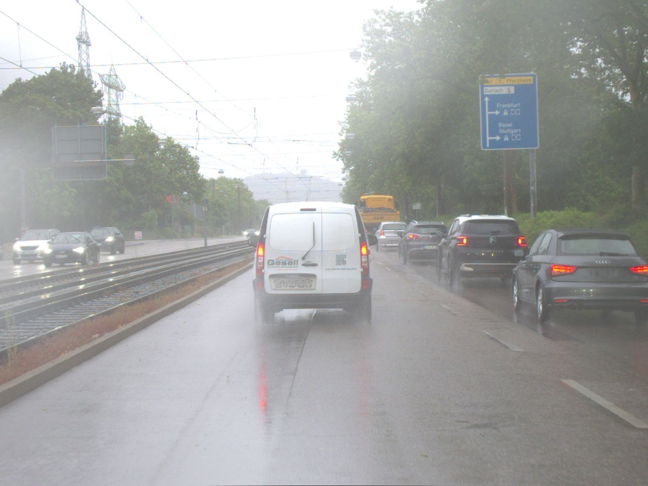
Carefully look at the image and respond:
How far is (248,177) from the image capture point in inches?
770

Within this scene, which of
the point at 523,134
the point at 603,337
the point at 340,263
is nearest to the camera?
the point at 603,337

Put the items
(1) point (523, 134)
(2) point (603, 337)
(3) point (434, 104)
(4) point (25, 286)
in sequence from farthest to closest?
(3) point (434, 104) → (1) point (523, 134) → (4) point (25, 286) → (2) point (603, 337)

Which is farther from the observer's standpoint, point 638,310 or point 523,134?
point 523,134

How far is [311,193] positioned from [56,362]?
530 cm

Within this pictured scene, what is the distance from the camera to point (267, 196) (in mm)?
19414

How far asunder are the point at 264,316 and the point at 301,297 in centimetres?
58

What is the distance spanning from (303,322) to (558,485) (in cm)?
1126

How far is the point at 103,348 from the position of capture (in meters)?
15.6

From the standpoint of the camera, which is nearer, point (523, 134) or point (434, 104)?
point (523, 134)

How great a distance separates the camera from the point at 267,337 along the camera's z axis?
18.4m

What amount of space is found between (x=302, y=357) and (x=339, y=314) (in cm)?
99

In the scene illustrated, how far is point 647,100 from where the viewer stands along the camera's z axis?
163 feet

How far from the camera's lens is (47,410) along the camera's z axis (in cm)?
1144

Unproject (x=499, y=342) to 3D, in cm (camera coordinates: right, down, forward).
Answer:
(225, 126, 1771)

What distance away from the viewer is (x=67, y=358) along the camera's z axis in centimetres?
1595

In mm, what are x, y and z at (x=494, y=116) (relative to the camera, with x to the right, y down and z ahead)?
(7752, -5697, 63165)

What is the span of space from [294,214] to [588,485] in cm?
1151

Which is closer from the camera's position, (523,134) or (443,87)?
(523,134)

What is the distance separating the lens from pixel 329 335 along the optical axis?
1940 centimetres

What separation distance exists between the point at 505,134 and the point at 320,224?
44703 millimetres

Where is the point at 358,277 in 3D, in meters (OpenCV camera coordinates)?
(0.48, 0.48, 19.36)

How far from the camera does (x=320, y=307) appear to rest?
63.3 ft
